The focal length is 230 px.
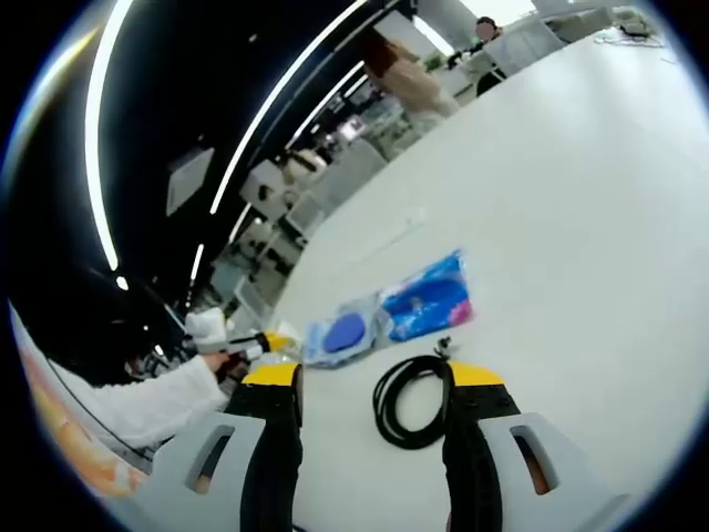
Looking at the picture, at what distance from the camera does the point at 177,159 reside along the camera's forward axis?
2200mm

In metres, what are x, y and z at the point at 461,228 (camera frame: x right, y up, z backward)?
(0.149, 0.048, -0.348)

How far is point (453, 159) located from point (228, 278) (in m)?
4.942

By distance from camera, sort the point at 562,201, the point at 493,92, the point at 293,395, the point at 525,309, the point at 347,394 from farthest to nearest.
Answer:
the point at 493,92, the point at 347,394, the point at 562,201, the point at 525,309, the point at 293,395

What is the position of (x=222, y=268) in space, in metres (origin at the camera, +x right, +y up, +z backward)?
(-3.051, -0.200, -4.251)

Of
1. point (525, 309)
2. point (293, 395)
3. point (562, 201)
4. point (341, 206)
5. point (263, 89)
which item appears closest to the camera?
point (293, 395)

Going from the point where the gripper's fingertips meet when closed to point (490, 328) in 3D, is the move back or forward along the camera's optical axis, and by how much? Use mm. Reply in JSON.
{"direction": "forward", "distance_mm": 85}

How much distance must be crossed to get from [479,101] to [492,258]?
0.748m

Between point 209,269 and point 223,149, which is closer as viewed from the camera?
point 223,149

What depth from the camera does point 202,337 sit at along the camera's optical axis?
1.017 ft

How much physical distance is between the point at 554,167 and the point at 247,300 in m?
1.757

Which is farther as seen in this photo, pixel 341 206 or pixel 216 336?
pixel 341 206

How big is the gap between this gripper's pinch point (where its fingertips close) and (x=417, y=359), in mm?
140

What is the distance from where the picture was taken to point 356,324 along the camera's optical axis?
390 millimetres

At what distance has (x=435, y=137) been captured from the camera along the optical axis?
0.731 m

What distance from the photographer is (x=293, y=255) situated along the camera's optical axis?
14.054 feet

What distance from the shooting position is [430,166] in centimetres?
60.4

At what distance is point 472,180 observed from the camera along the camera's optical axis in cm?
40.4

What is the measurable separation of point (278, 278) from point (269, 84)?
3776 mm

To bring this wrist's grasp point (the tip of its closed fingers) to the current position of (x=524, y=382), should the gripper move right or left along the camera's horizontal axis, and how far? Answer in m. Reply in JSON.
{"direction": "right", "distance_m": 0.125}

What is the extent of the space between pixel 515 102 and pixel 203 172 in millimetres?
3994

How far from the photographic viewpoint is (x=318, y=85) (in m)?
4.206

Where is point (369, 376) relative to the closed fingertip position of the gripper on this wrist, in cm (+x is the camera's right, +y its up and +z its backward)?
(-0.8, -10.8, -17.1)

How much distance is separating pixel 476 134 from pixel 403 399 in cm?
61.4

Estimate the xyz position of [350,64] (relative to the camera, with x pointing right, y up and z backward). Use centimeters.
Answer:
(-39.0, 454.3, -407.5)

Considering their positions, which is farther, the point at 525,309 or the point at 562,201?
the point at 562,201

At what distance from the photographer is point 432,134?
0.796m
